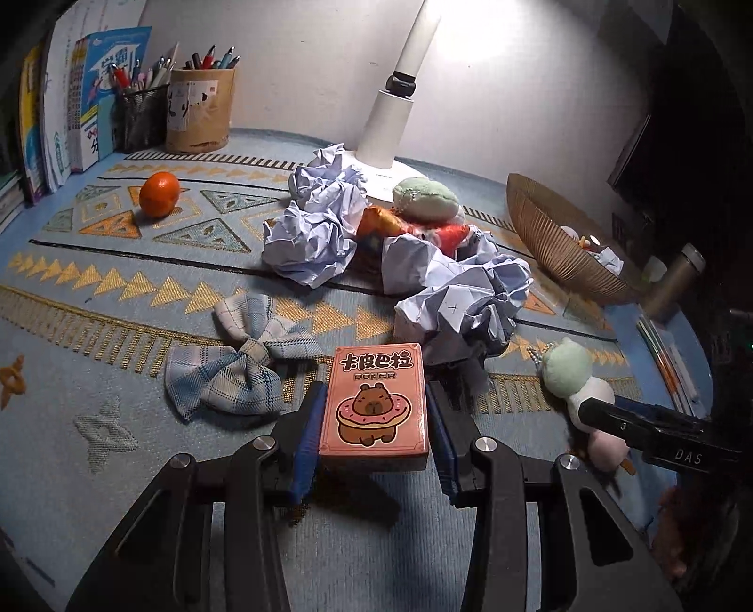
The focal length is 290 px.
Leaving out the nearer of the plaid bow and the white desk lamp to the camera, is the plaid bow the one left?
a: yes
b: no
b
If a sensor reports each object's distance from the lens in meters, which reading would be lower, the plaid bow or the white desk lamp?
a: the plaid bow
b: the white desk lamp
a
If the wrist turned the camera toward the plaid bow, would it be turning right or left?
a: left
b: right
a
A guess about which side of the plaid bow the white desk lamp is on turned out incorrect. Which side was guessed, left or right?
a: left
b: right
a
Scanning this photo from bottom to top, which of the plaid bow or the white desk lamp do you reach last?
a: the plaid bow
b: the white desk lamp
b
